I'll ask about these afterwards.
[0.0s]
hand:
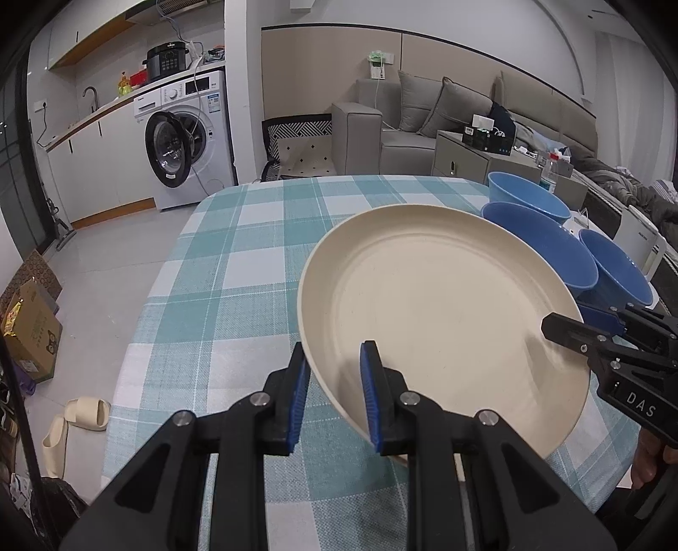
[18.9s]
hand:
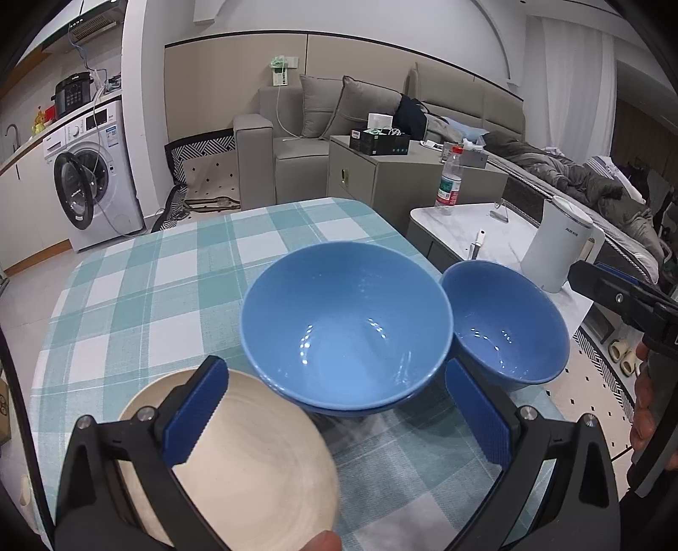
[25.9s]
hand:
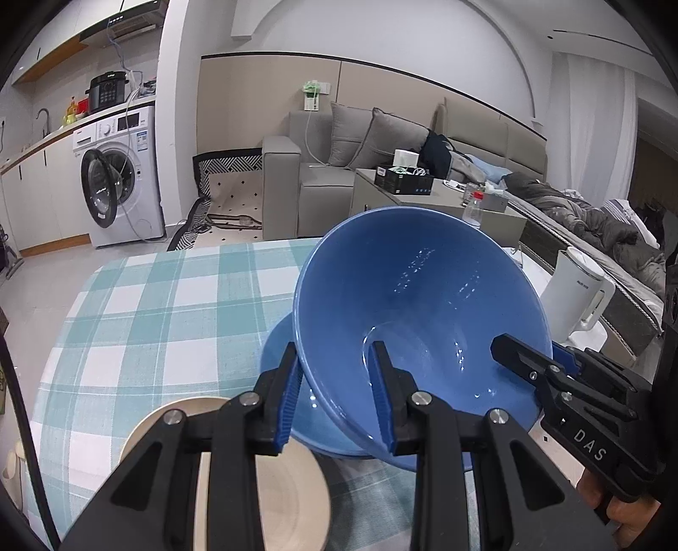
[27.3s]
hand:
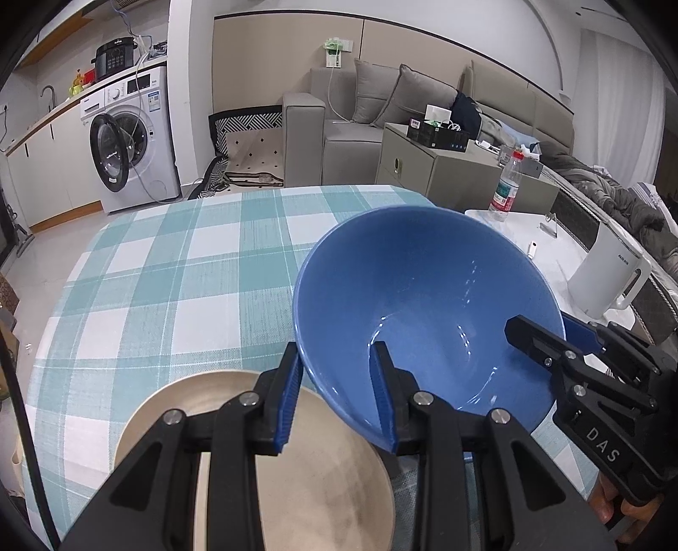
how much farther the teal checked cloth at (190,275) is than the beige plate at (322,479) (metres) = 0.150
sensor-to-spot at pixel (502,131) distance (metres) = 1.178
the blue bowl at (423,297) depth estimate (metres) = 0.200
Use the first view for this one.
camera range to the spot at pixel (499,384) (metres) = 0.125
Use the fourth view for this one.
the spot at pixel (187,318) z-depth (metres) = 0.248
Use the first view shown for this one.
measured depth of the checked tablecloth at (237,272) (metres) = 0.306
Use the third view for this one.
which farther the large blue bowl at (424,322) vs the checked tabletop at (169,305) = checked tabletop
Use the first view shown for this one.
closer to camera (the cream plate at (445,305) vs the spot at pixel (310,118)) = cream plate at (445,305)
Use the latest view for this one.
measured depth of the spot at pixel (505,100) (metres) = 1.534
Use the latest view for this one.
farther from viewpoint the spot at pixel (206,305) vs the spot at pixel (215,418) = spot at pixel (206,305)
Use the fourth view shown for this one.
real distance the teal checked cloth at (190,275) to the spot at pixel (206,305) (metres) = 0.061
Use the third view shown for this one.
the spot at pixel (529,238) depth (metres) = 1.291
